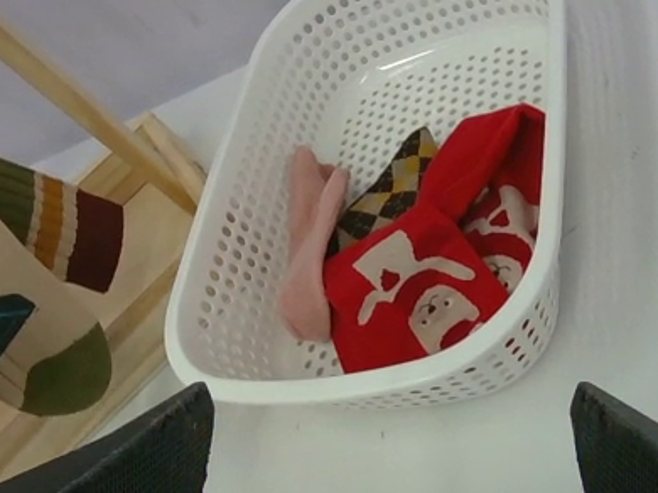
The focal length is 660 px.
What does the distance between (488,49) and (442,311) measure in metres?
0.24

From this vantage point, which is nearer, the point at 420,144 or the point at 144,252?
the point at 420,144

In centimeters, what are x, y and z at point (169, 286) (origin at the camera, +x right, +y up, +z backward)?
(-11.4, -3.0, -48.8)

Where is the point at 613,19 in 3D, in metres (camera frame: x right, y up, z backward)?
(0.200, 0.160, -0.460)

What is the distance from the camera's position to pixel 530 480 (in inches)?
12.33

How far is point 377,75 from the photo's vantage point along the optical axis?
0.56 metres

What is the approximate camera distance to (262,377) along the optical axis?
1.393ft

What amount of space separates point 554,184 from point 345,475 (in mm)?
203

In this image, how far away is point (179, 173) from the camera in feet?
1.84

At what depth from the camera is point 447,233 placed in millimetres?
363

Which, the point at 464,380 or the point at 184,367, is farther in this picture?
the point at 184,367

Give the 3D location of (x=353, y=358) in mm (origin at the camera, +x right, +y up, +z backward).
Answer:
(15, -68, -393)

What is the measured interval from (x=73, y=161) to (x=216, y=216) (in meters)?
0.44

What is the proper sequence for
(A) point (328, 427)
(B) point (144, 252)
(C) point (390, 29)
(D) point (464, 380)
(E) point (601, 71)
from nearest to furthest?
(D) point (464, 380) → (A) point (328, 427) → (E) point (601, 71) → (C) point (390, 29) → (B) point (144, 252)

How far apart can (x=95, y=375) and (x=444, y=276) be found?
0.24 metres

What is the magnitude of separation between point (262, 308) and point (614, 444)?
1.169ft

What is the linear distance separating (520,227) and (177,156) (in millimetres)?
323

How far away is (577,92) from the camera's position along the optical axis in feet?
1.45

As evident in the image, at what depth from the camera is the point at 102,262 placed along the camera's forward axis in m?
0.47

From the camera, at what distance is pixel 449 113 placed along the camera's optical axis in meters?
0.49

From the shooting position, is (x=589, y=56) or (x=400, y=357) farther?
(x=589, y=56)

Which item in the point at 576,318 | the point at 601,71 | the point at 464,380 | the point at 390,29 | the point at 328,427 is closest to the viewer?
the point at 464,380

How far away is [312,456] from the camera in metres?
0.40
